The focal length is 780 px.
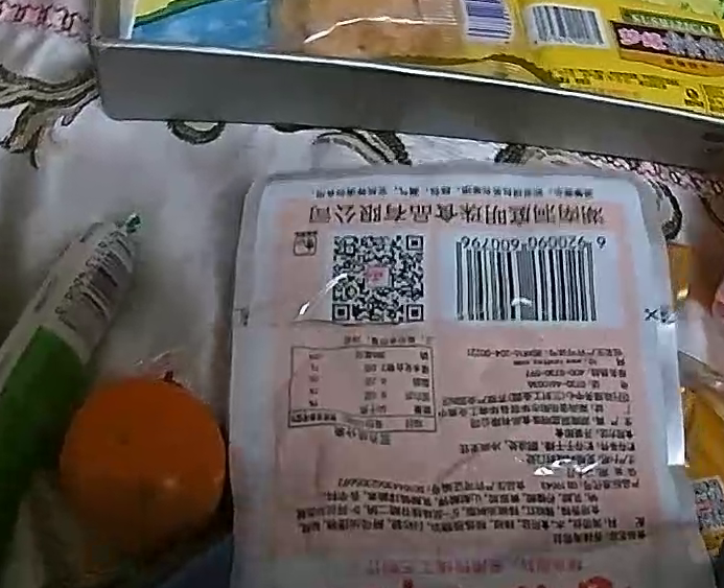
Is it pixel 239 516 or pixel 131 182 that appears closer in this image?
pixel 239 516

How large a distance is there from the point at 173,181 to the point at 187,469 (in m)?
0.08

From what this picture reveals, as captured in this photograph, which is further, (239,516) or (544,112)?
(544,112)

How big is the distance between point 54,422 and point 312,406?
54 mm

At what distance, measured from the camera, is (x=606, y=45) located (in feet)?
0.76

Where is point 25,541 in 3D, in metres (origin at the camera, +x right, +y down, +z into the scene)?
(-0.070, 0.048, 0.142)

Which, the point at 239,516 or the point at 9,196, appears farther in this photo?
the point at 9,196

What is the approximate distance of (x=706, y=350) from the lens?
8.08 inches

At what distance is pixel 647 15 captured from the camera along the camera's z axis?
242 mm

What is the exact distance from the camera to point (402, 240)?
0.17 metres

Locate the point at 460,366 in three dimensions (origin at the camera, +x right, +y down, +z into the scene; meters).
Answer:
(0.019, 0.014, 0.153)

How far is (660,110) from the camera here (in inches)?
8.04

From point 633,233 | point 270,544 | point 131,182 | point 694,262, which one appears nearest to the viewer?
point 270,544

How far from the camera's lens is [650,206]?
0.17 metres

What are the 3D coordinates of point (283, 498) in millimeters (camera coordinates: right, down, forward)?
(-16, 39, 144)

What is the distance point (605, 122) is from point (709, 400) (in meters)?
0.09

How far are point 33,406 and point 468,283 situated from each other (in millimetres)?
93

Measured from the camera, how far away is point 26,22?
20.7cm

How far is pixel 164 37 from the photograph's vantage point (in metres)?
0.22

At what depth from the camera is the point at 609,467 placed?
143mm

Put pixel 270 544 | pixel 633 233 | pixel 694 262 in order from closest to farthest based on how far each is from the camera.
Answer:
pixel 270 544
pixel 633 233
pixel 694 262

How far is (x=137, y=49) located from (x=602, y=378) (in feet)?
0.44

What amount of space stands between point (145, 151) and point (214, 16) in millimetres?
52
